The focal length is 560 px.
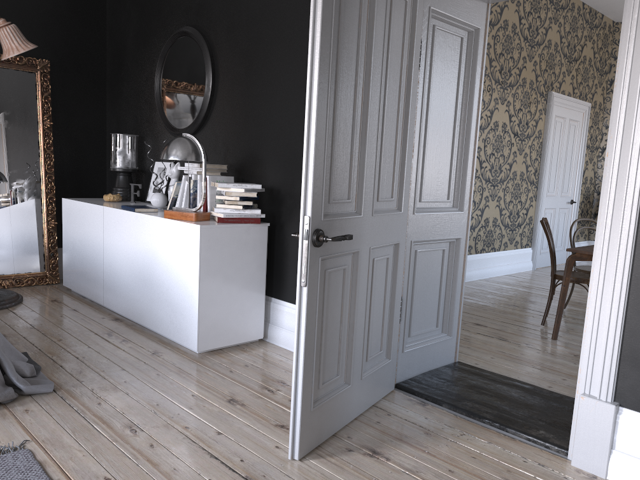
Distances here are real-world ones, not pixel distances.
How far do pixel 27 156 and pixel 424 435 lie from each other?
462 cm

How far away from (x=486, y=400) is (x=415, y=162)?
1419 millimetres

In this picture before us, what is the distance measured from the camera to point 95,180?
19.8 ft

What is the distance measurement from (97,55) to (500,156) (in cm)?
490

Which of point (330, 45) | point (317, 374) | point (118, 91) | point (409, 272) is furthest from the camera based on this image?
point (118, 91)

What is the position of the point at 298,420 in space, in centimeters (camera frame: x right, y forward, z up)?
(-9, 244, -79)

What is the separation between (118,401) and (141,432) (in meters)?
0.40

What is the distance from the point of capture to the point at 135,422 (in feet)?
9.03

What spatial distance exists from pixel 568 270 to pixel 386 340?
2117mm

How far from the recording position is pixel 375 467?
2454mm

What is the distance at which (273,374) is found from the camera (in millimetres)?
3493

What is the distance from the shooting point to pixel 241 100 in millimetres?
4310

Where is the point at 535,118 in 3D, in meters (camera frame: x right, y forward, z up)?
(2.95, 7.77, 1.67)

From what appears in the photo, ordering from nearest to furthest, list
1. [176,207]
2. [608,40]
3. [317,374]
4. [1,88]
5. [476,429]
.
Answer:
[317,374] < [476,429] < [176,207] < [1,88] < [608,40]

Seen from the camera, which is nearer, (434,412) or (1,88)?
(434,412)

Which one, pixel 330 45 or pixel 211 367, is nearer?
pixel 330 45

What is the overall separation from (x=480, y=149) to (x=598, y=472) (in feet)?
16.3

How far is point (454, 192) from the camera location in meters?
3.66

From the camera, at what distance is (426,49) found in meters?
3.20

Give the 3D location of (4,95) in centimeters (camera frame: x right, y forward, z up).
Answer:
(-295, 530, 135)

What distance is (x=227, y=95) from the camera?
4440 mm

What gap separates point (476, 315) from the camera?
17.4 feet

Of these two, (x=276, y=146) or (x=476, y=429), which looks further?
(x=276, y=146)
